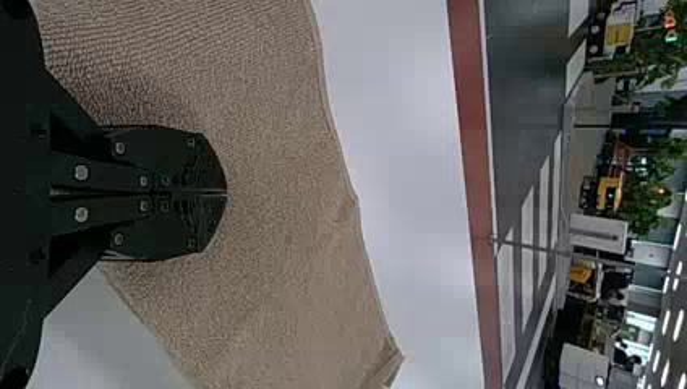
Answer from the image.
The surface at (582,119) sits deeper in the scene than the surface at (456,46), by 13.4 feet.
The surface at (506,239) sits deeper in the scene than the surface at (405,273), by 11.5 feet.
The surface at (684,154) sits deeper in the scene than the surface at (449,85), by 28.0 feet.
The depth at the surface at (652,221) is 27.6 feet.
The estimated distance from the surface at (506,239) to the surface at (582,119) is 13.4 feet.
From the surface at (456,46) to the surface at (684,154) it is 34.2 feet.
